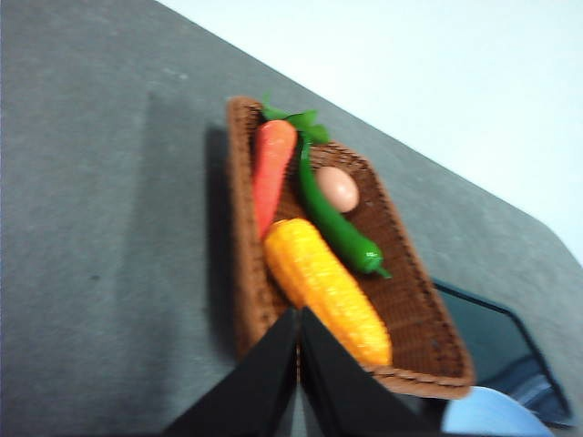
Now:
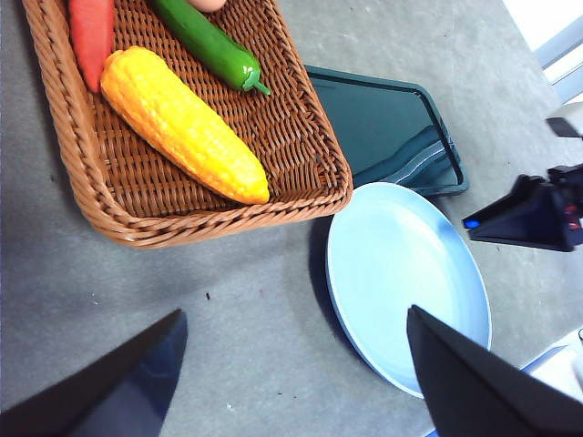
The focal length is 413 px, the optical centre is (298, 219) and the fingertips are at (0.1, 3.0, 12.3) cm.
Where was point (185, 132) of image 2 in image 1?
[327, 288]
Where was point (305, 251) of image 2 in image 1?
out of view
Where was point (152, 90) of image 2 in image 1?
[307, 251]
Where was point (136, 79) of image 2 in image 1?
[296, 240]
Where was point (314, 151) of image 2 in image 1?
[432, 335]
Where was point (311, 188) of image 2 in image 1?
[430, 370]
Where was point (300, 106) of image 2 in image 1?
[417, 292]
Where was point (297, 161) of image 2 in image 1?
[414, 342]
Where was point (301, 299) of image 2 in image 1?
out of view
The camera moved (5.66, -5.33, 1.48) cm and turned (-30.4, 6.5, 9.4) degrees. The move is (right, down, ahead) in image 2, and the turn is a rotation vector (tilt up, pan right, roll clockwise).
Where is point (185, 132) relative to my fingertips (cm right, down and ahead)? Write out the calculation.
Same point in image 1: (327, 288)
Lens distortion: small
With the camera's turn undone = (327, 288) rotated by (30.4, -6.5, -9.4) degrees = (272, 60)
Disparity in x = 272 - 185 = 87 px
Pixels from centre = 272 - 298 = -26 px
Depth = (focal length × move right - pixels from centre × move ahead) / disparity = (413 × 5.66 - (-26) × 1.48) / 87 = (2337.58 - (-38.48)) / 87 = 2376.06 / 87 = 27.3 cm
Right of the camera = (x - centre x) × depth / focal length = (185 - 298) × 27.3 / 413 = -7.5 cm
Down from the camera = (y - centre y) × depth / focal length = (132 - 219) × 27.3 / 413 = -5.8 cm
From the fingertips = (right, down, depth) - fingertips = (-7.5, -5.8, 27.3) - (0.1, 3.0, 12.3) = (-7.6, -8.8, 15.0) cm
If I closed now, would that point be between the fingertips? no
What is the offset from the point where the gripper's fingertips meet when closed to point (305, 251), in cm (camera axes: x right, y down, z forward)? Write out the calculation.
Same point in image 1: out of view, so can't triangulate
Depth by eye ≈ 35.6 cm
Right of the camera = (x - centre x) × depth / focal length = (305 - 298) × 35.6 / 413 = 0.6 cm
Down from the camera = (y - centre y) × depth / focal length = (251 - 219) × 35.6 / 413 = 2.8 cm
From the fingertips = (right, down, depth) - fingertips = (0.6, 2.8, 35.6) - (0.1, 3.0, 12.3) = (0.5, -0.2, 23.3) cm
If I closed now, would that point be between the fingertips? no
